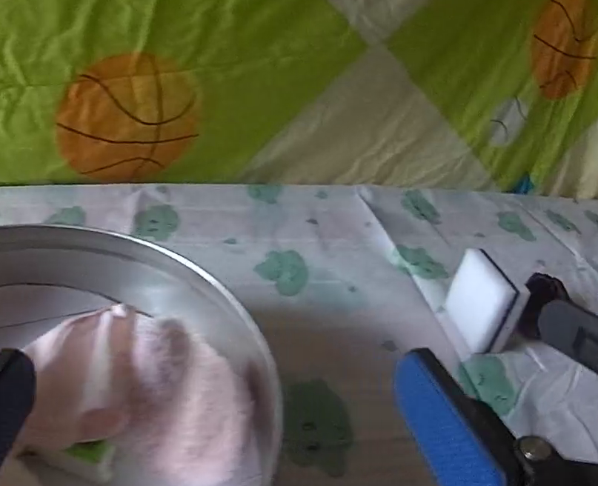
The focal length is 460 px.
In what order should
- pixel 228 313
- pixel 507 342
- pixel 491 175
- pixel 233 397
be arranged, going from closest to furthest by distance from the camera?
pixel 233 397, pixel 228 313, pixel 507 342, pixel 491 175

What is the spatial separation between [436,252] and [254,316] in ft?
0.660

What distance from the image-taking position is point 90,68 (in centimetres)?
36.6

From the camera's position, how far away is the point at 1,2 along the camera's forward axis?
30.2 centimetres

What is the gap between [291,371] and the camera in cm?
27.6

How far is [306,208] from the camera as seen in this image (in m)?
0.473

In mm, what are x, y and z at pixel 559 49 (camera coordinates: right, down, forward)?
(357, -244, 489)

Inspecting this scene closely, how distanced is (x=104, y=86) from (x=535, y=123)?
20.98 inches

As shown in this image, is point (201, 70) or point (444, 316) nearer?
point (444, 316)

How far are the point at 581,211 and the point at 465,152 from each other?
0.216 metres

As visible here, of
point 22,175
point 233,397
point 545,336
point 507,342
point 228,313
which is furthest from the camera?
point 22,175

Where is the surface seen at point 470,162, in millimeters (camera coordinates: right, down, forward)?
(227, -101, 555)

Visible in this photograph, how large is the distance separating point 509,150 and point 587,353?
482mm

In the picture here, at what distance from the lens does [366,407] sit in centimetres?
25.7

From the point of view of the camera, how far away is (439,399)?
0.309 ft

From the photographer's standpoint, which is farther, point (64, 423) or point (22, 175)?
point (22, 175)

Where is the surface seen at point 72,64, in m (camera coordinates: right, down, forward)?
(-0.204, -0.167, 0.358)

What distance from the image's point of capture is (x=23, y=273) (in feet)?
0.884

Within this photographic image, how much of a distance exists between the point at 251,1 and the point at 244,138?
14.6 cm

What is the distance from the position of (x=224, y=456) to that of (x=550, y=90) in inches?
22.95

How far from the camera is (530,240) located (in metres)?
0.472

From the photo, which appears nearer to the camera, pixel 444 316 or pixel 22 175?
pixel 444 316

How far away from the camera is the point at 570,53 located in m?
0.495
